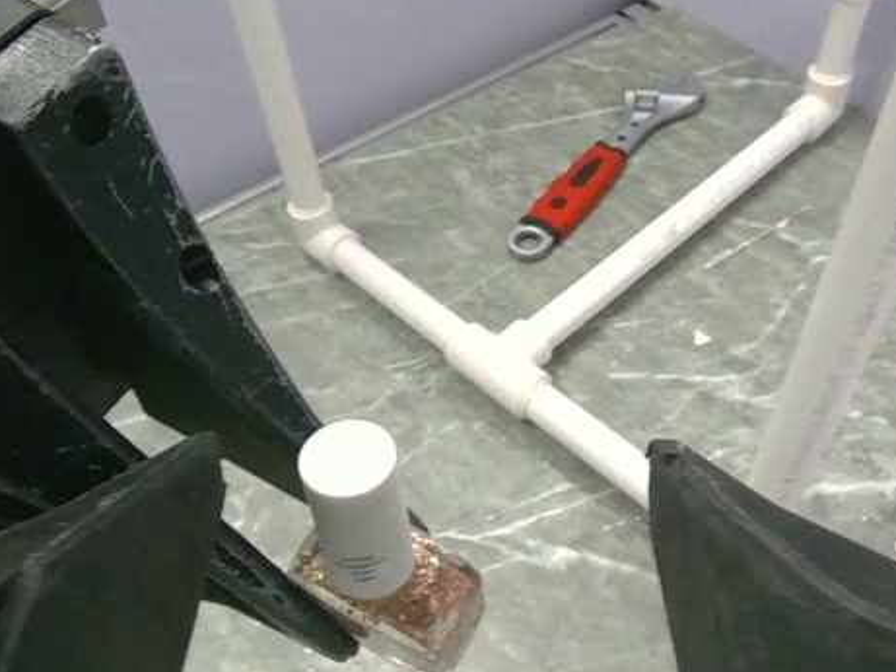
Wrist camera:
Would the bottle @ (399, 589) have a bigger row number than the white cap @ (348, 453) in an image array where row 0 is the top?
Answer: Yes
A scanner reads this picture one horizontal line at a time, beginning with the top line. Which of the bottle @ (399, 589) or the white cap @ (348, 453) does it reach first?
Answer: The white cap
